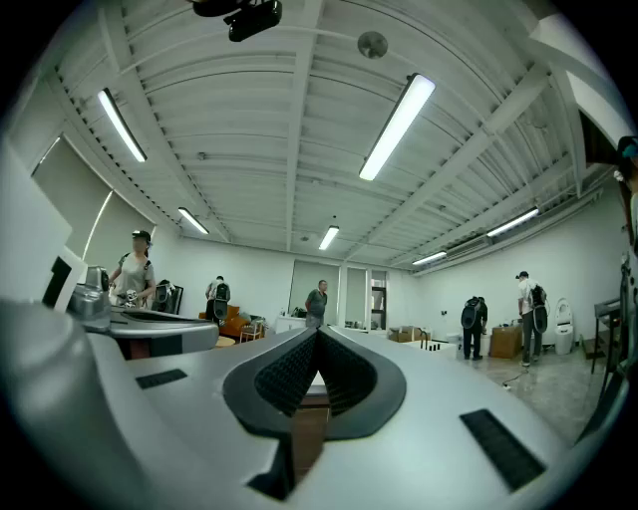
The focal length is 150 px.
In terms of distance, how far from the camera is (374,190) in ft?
7.24

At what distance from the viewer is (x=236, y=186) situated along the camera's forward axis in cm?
230.8

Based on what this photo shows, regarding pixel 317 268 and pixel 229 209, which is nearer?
pixel 229 209

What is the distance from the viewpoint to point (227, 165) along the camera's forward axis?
186.6 centimetres

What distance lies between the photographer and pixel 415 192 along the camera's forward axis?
6.712ft

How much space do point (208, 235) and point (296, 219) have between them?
316.2 centimetres

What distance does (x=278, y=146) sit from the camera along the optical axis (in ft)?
5.25

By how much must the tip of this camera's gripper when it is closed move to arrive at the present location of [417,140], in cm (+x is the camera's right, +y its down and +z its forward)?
(112.7, -135.4, 119.2)

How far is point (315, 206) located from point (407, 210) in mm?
1632

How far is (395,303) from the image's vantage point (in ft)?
16.69

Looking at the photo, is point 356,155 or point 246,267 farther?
point 246,267

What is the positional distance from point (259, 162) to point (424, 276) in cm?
622.3

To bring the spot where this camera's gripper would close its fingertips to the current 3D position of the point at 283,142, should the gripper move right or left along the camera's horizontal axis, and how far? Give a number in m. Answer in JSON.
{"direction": "left", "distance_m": 0.422}

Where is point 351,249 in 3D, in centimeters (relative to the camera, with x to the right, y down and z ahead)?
(98.3, -14.7, 453.9)

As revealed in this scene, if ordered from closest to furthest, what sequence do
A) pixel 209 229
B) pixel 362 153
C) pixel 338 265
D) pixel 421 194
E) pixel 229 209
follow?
pixel 362 153
pixel 421 194
pixel 229 209
pixel 209 229
pixel 338 265

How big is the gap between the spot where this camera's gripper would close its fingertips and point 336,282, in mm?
4976

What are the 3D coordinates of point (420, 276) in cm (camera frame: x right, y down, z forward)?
(398.5, 87.5, 526.9)

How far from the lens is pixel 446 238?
3.00m

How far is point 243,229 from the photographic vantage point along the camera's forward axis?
3.86 m

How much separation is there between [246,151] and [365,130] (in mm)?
1495

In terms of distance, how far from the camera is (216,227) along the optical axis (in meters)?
3.42

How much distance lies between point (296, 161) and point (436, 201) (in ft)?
7.76

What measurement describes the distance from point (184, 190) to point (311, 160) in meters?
2.35

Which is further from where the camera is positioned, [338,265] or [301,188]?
[338,265]

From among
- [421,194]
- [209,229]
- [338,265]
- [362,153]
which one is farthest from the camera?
[338,265]

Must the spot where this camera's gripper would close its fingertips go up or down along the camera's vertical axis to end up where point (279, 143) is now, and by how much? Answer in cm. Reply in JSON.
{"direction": "up", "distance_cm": 139.9}

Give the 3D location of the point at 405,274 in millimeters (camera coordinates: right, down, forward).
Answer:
(3436, 806, 5517)
